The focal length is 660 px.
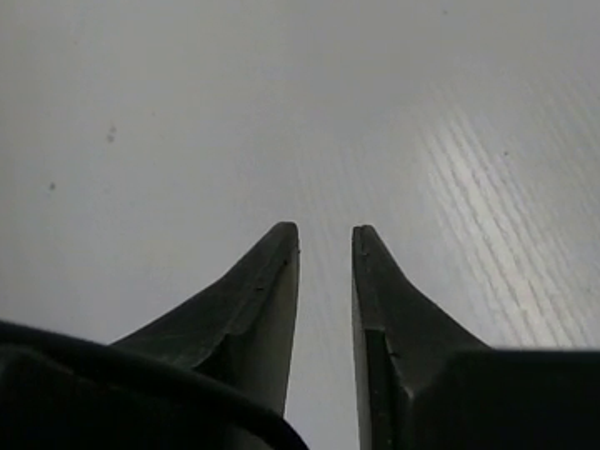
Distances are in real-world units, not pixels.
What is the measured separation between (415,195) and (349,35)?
0.301 ft

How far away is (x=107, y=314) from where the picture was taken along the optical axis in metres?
0.304

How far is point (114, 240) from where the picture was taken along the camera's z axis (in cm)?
31.7

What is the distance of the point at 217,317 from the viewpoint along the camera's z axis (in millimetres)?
92

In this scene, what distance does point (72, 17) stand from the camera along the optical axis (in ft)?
1.272

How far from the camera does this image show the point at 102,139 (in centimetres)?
34.4

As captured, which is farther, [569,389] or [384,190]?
[384,190]

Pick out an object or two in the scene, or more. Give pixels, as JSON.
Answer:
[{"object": "thin black wire", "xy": [50, 347]}]

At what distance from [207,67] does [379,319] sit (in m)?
0.266

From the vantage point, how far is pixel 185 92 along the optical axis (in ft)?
1.092

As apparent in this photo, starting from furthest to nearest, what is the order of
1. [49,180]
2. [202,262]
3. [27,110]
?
[27,110] > [49,180] > [202,262]

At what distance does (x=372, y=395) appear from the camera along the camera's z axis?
0.137 feet

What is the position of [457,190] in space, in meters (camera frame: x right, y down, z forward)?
(0.063, -0.014, 0.260)

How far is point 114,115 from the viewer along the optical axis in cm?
34.6

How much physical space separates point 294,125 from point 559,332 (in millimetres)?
145

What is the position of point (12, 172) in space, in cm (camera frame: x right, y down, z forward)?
(-15.4, -2.9, 36.0)

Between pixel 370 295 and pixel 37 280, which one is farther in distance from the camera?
pixel 37 280

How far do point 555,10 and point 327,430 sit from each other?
0.197 m
